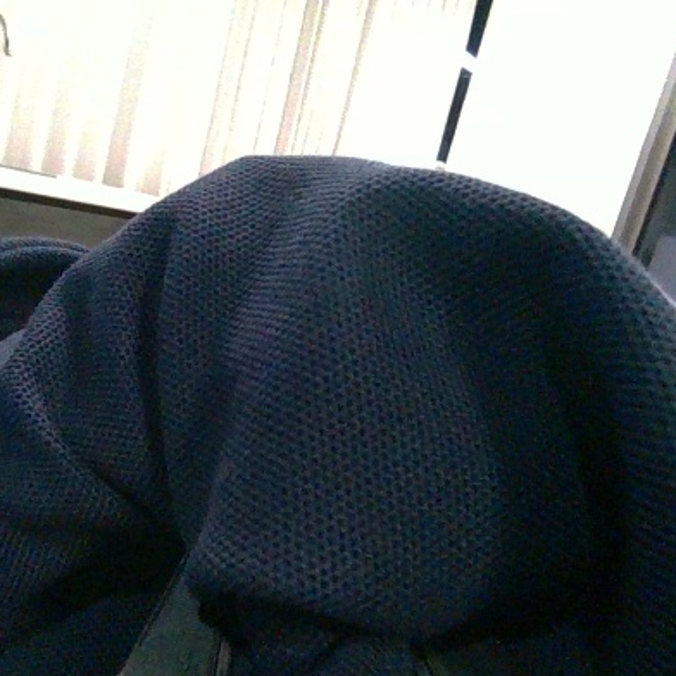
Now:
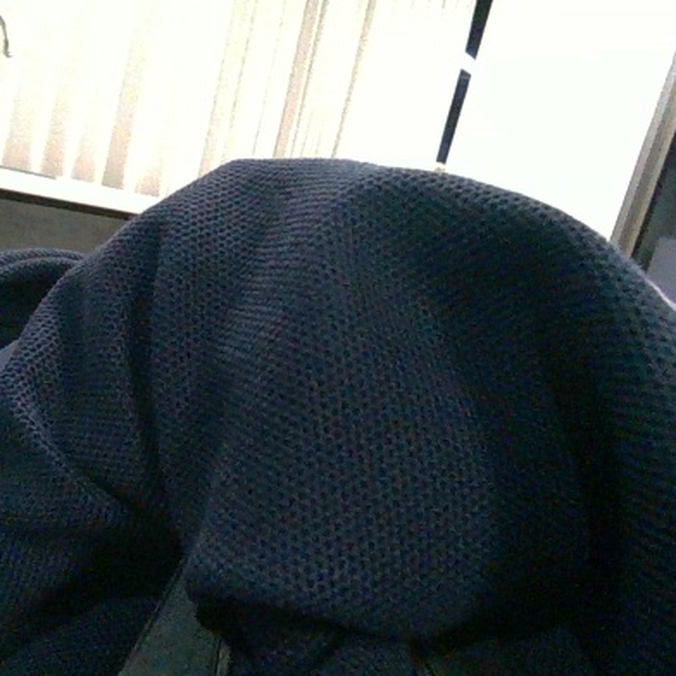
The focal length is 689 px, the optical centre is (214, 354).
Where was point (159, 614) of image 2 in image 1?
on the gripper
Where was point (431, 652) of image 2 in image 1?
on the gripper
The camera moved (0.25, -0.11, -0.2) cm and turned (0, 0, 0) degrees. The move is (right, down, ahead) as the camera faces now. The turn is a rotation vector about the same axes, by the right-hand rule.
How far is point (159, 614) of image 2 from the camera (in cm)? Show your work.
Same point in image 1: it moves with the camera, so can't triangulate
Depth: about 7.0 cm
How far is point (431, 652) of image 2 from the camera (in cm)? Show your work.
Same point in image 1: it moves with the camera, so can't triangulate
Depth: about 6.6 cm
